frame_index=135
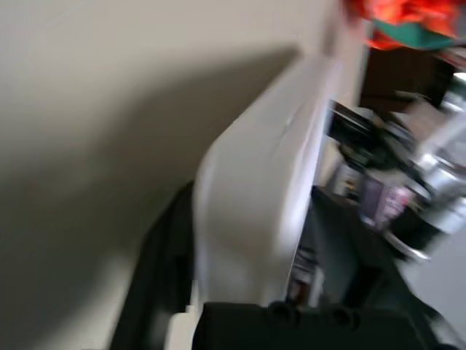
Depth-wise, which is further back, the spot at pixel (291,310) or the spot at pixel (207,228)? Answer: spot at pixel (207,228)
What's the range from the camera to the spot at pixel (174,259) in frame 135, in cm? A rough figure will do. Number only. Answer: 8
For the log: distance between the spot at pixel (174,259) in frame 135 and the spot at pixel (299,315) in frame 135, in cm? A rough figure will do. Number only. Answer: 4
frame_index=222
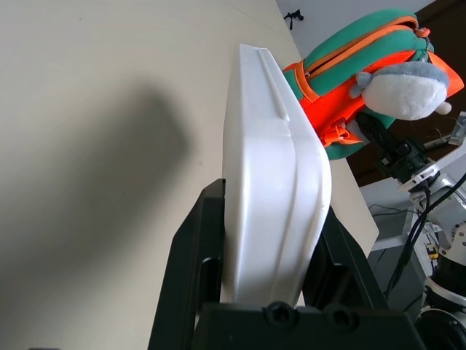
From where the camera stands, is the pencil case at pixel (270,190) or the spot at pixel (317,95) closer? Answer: pencil case at pixel (270,190)
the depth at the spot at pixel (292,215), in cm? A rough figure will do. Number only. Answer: 8
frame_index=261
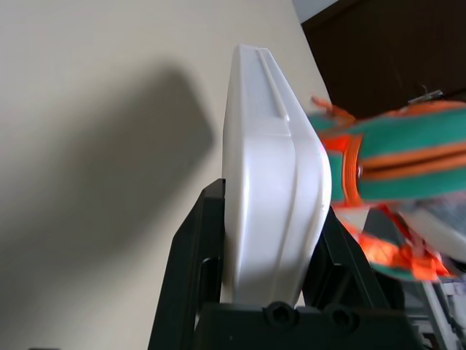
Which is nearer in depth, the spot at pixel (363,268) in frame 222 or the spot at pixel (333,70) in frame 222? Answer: spot at pixel (363,268) in frame 222
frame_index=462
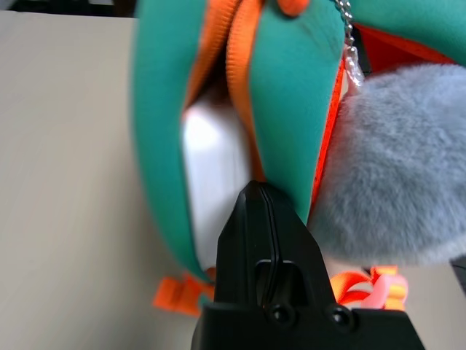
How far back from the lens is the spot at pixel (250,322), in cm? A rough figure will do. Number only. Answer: 6
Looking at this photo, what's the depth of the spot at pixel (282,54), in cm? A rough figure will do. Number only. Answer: 9
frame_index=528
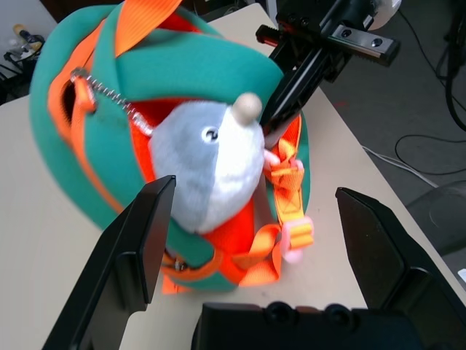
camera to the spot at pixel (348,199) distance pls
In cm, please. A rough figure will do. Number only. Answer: 12
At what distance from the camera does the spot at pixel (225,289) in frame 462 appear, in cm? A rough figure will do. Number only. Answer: 7
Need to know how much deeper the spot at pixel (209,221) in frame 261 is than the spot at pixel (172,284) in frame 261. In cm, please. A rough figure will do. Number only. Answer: 2
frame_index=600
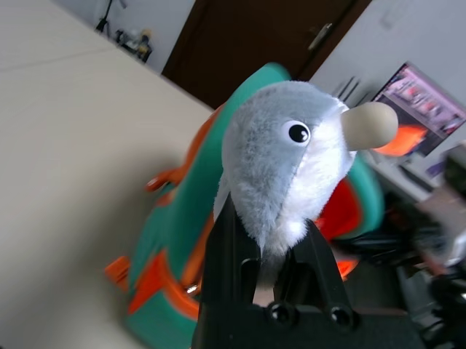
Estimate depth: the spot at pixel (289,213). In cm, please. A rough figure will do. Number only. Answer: 10
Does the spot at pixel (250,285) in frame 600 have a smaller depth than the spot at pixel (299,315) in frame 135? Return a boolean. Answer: False
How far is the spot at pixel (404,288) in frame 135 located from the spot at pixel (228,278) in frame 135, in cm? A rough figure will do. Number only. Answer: 5
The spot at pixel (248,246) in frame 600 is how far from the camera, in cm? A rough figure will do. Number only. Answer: 9
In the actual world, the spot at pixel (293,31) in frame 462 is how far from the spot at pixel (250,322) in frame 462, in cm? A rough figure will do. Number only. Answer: 8
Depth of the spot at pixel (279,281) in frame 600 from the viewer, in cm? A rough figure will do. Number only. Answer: 10
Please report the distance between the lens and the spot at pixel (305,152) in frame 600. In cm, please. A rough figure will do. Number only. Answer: 9
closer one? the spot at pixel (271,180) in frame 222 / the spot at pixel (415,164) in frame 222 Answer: spot at pixel (271,180) in frame 222
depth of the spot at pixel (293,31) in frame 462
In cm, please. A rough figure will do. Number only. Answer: 8
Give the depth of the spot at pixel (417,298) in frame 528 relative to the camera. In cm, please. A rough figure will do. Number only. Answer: 8
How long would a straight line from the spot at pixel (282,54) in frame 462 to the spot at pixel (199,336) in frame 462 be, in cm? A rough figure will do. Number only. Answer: 8
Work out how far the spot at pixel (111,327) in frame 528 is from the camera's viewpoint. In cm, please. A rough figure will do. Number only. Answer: 7
